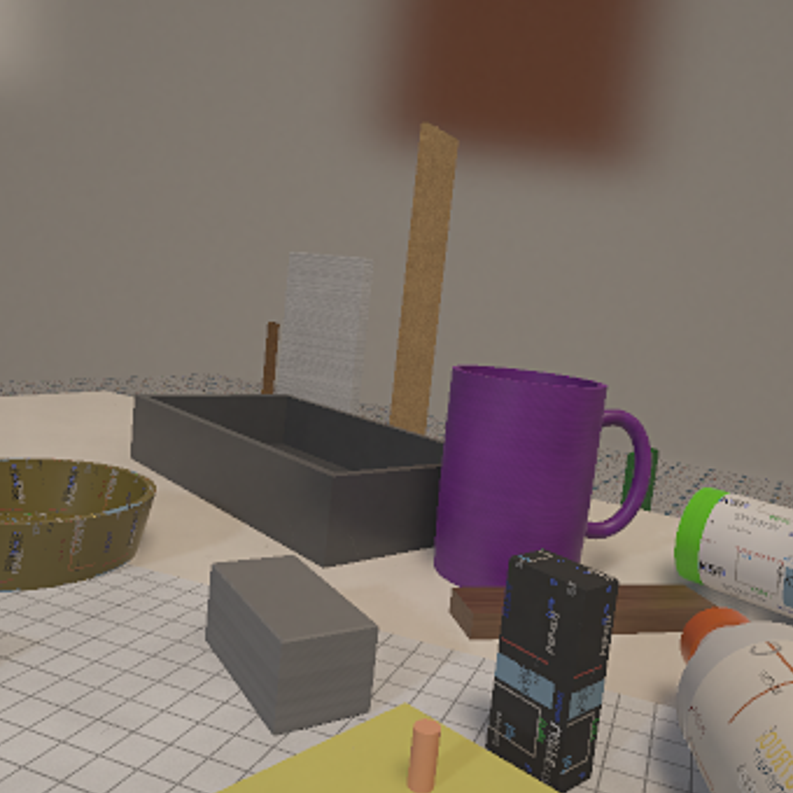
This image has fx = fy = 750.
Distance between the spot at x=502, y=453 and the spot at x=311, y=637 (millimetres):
159
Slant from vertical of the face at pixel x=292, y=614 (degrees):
90
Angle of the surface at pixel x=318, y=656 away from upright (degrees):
0
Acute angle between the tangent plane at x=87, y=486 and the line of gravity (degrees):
12
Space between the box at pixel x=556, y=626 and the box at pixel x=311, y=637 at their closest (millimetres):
43
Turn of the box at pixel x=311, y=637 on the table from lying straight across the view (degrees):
60
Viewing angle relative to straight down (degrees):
83
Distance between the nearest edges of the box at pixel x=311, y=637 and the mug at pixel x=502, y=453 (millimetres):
102
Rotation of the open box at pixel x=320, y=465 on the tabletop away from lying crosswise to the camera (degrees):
50
